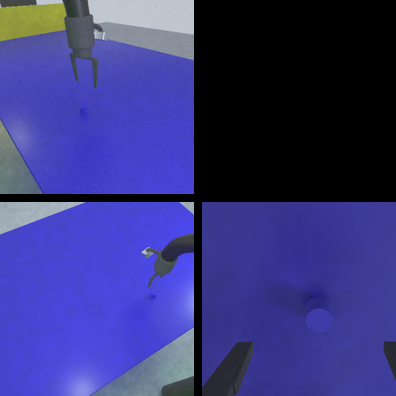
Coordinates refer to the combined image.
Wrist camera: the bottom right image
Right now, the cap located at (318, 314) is 3 inches from the gripper tips.
